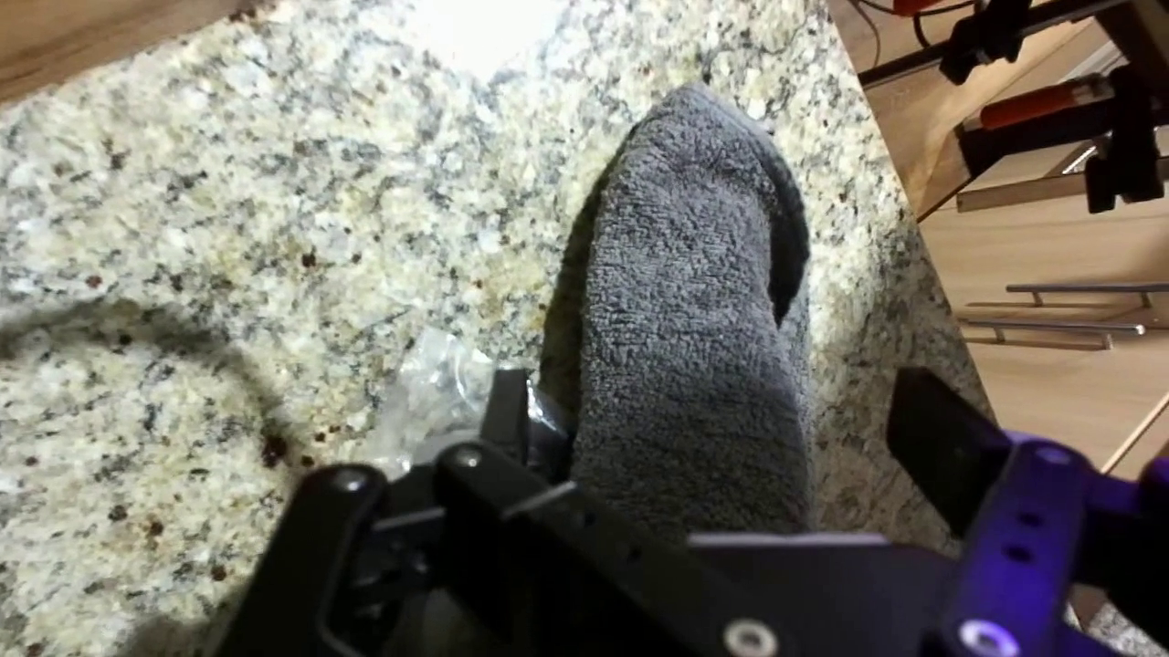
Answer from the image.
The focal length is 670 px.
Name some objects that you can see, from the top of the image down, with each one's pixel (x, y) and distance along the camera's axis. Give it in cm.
1. orange-handled clamp: [1084, 90]; 50.0 cm
2. gray towel: [695, 378]; 23.6 cm
3. wooden cabinet: [1069, 390]; 73.9 cm
4. clear plastic bag: [439, 391]; 25.6 cm

